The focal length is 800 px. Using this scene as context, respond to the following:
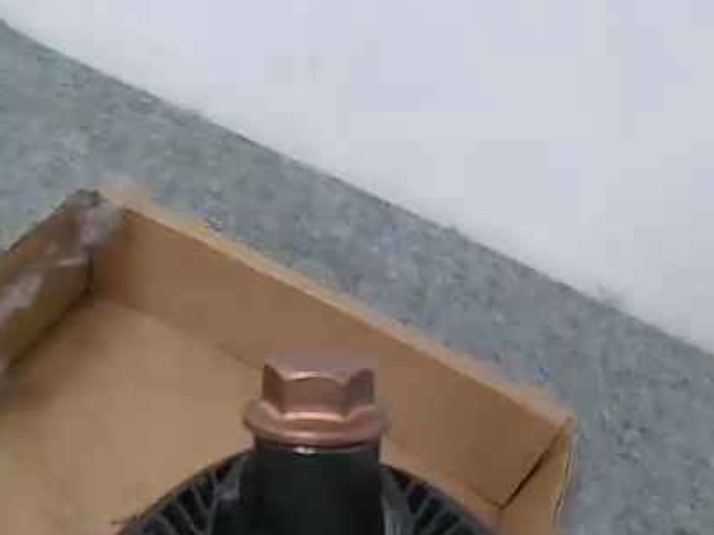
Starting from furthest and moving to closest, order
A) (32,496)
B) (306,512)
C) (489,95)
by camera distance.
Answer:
(489,95) → (32,496) → (306,512)

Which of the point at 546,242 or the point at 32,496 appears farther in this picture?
the point at 546,242

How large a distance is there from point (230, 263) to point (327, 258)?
0.270ft

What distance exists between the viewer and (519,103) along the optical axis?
1.061 ft

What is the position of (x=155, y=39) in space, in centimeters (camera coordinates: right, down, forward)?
(-9.0, -10.1, 36.2)

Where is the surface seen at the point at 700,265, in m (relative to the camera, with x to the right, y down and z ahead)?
(0.146, -0.001, 0.346)

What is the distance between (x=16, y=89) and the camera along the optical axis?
0.365 meters

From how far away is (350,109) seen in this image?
35.1cm

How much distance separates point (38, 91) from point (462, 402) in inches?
9.51

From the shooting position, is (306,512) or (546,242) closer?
(306,512)

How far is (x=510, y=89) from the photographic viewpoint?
12.62 inches

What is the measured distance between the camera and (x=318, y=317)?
266 mm

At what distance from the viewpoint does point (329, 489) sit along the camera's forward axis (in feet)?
0.352

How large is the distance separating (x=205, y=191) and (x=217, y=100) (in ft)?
0.159

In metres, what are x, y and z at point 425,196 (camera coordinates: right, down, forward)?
(0.031, -0.032, 0.369)

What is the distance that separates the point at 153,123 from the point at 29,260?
0.462 feet

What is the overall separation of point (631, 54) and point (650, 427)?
5.68 inches

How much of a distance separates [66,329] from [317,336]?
8.8 centimetres

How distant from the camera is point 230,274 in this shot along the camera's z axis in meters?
0.269

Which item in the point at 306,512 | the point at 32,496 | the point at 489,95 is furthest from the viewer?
the point at 489,95

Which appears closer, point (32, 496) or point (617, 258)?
point (32, 496)

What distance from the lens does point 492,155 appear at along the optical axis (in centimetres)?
34.3

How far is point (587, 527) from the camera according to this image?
0.282 meters
